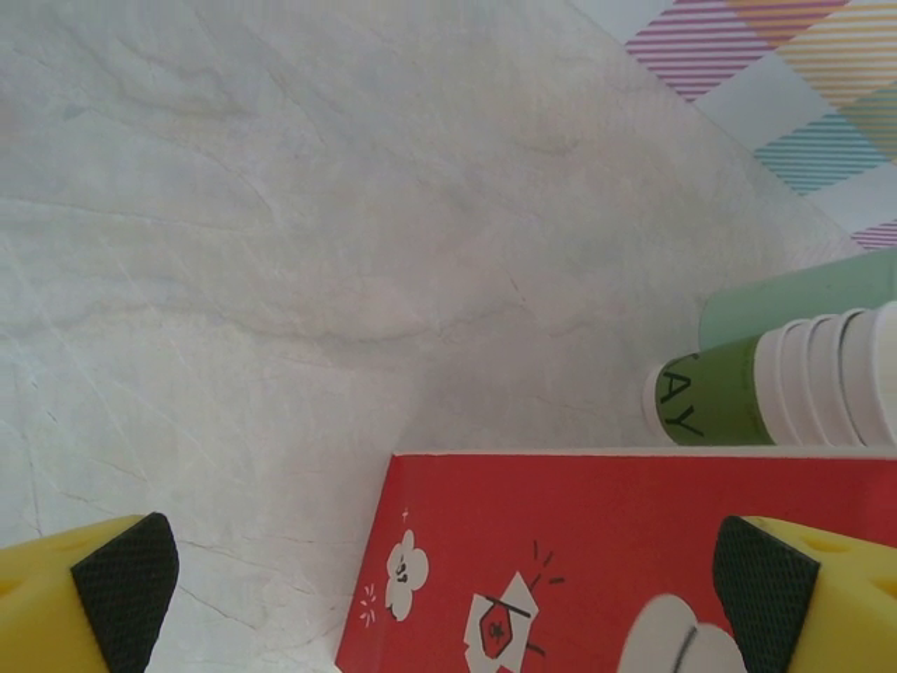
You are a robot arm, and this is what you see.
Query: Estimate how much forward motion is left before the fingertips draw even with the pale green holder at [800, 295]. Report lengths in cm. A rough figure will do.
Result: 30 centimeters
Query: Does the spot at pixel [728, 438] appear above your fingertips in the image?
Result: yes
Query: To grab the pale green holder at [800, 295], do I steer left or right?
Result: right
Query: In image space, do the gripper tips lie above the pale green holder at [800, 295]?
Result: no
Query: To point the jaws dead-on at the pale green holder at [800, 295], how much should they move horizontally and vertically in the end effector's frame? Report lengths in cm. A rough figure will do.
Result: right by 26 centimeters, down by 7 centimeters
